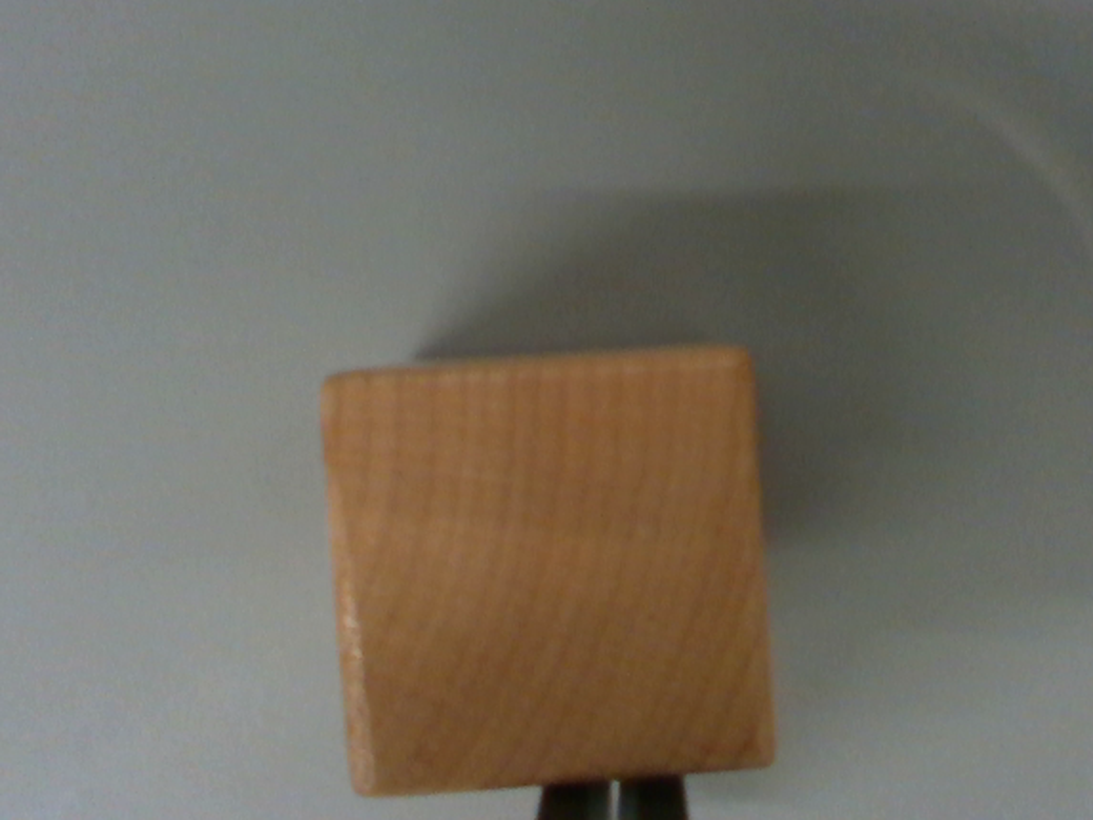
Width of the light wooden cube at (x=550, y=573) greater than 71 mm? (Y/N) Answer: N
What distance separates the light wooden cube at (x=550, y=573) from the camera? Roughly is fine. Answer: 0.12 m
